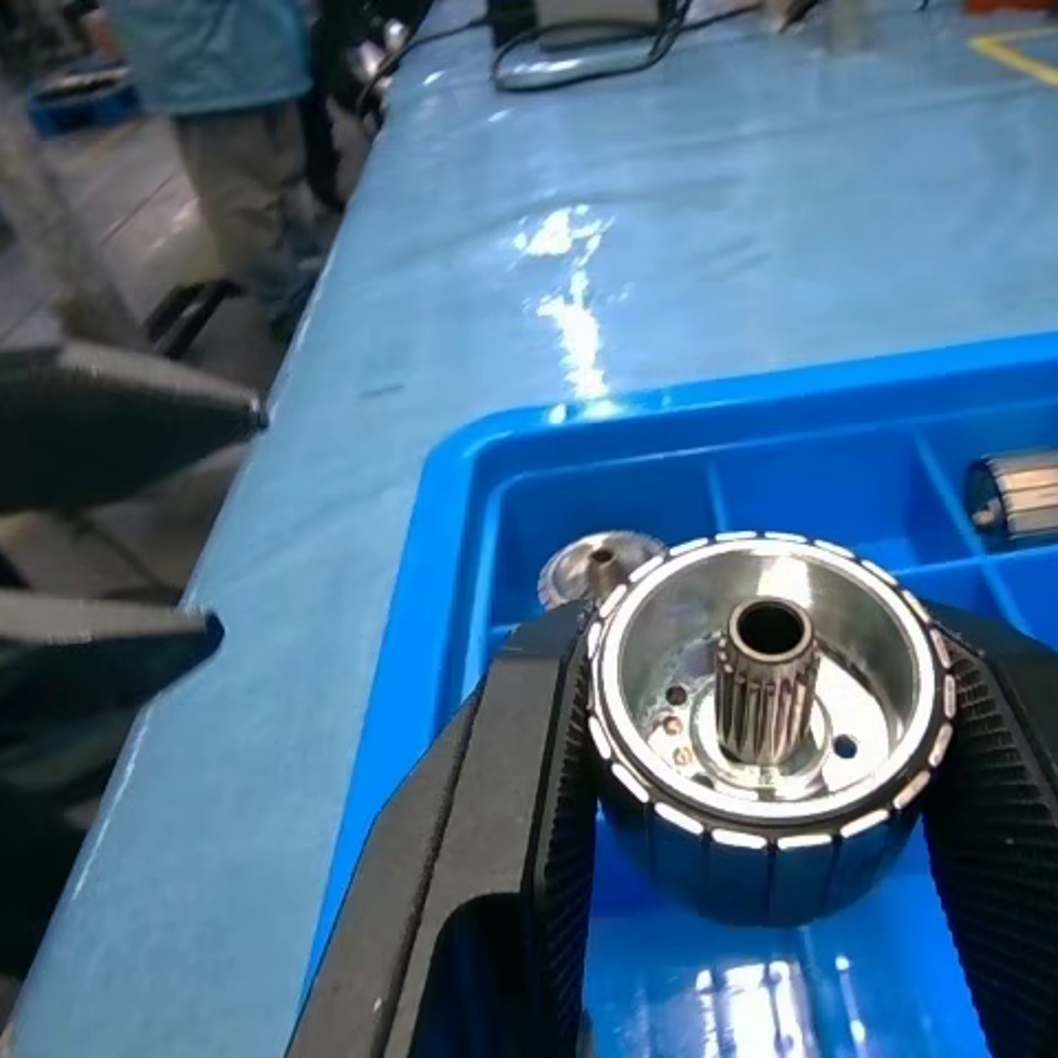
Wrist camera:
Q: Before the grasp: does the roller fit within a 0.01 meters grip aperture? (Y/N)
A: N.
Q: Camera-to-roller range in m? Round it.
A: 0.08 meters.
